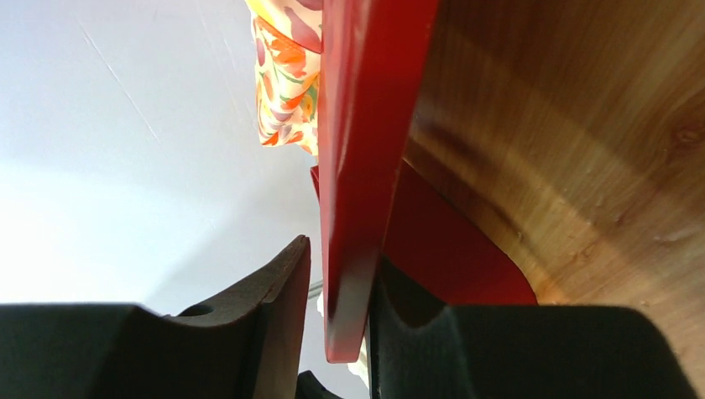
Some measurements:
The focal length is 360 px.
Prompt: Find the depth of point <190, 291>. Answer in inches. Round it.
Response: Around 35 inches.

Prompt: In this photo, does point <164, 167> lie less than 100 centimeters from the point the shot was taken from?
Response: yes

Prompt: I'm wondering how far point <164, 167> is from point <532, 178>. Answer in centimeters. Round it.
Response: Roughly 61 centimeters.

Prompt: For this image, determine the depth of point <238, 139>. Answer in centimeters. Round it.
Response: Its depth is about 62 centimeters.

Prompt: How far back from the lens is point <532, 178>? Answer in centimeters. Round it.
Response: Roughly 14 centimeters from the viewpoint.

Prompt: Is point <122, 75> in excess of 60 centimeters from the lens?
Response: no

